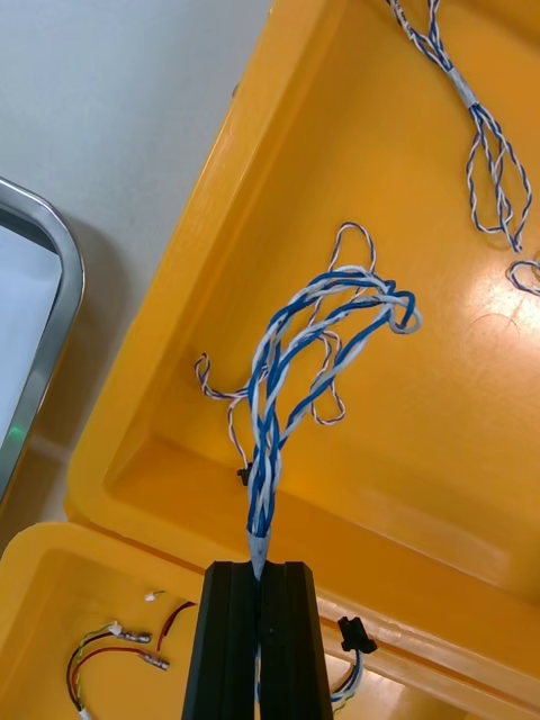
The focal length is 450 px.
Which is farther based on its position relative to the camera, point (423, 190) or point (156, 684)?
point (156, 684)

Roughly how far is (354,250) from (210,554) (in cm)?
16.6

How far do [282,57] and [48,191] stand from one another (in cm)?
13.9

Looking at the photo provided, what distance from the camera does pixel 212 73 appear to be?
214mm

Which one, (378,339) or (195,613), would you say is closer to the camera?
(378,339)

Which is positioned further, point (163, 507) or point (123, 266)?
point (123, 266)

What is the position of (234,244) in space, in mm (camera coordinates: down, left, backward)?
(-60, 14, -231)

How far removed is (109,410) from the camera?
18.4 centimetres

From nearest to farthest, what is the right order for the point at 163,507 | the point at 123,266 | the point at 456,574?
the point at 163,507 < the point at 123,266 < the point at 456,574

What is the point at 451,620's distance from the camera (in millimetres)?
233

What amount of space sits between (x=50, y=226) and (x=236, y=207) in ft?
0.298

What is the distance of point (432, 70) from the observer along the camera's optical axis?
21.2 cm

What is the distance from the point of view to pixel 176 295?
174mm

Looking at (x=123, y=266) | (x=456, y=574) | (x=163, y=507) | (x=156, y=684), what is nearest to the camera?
(x=163, y=507)

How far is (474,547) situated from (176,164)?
286 mm

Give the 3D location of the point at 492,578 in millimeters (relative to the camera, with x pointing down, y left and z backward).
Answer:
(142, -150, -284)

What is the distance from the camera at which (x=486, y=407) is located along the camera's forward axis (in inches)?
10.00

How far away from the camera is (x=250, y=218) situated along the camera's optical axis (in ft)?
0.749

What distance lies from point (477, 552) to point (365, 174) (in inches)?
9.40

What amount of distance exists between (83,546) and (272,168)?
0.662ft

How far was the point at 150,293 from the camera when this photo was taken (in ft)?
0.570

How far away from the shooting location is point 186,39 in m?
0.210

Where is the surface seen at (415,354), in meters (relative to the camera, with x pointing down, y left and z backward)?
(-0.003, -0.086, -0.246)
